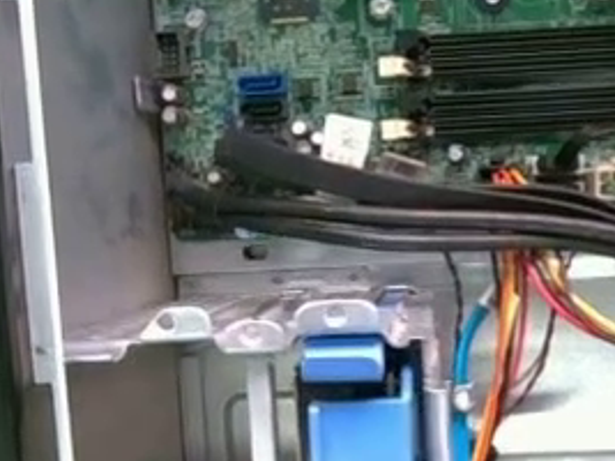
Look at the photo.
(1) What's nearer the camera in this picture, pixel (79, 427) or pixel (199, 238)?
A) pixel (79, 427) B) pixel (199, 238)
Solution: A) pixel (79, 427)
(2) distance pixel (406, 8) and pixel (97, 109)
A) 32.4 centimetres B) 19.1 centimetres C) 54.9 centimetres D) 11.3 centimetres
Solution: D) 11.3 centimetres
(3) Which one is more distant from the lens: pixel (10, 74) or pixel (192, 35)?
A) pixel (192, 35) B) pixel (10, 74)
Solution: A) pixel (192, 35)
